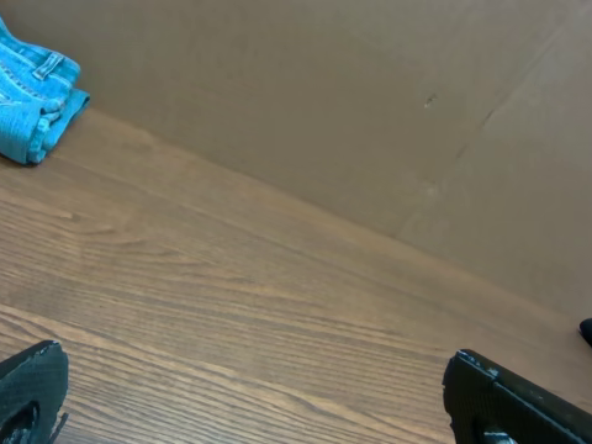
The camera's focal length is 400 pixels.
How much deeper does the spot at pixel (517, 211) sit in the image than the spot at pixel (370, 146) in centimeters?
Approx. 9.3cm
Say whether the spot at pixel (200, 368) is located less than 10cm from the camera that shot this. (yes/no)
No
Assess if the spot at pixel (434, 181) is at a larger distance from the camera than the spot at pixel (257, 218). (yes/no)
Yes
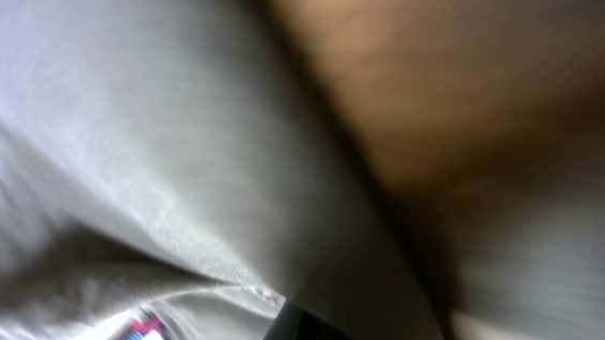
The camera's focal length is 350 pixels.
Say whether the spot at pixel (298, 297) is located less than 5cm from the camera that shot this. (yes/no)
No
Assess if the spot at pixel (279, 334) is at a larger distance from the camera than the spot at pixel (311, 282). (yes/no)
No
